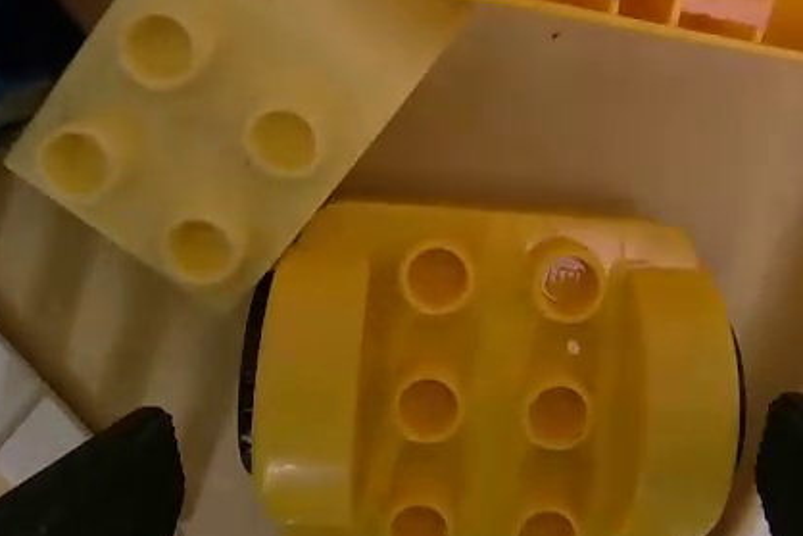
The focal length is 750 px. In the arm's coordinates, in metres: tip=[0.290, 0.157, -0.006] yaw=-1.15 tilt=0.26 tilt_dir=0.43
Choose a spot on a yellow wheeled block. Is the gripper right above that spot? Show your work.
Yellow wheeled block: pixel (488, 360)
Where the gripper would land: (469, 444)
Gap right in the image ≈ 0.002 m
Gap up in the image ≈ 0.012 m
Image right, in the arm's axes = (cos(yaw), sin(yaw)) = (cos(-1.15), sin(-1.15)) = (0.408, -0.913)
Image up, in the arm's axes = (-sin(yaw), cos(yaw)) = (0.913, 0.408)
Move = gap right * image right + gap up * image up = 0.002 * (0.408, -0.913) + 0.012 * (0.913, 0.408) = (0.012, 0.003) m
New position = tip + move = (0.290, 0.157) + (0.012, 0.003) = (0.302, 0.160) m
Distance to move = sqrt(0.012^2 + 0.003^2) = 0.012 m
Lined up (within 0.02 m)? 0.012 < 0.02, so yes
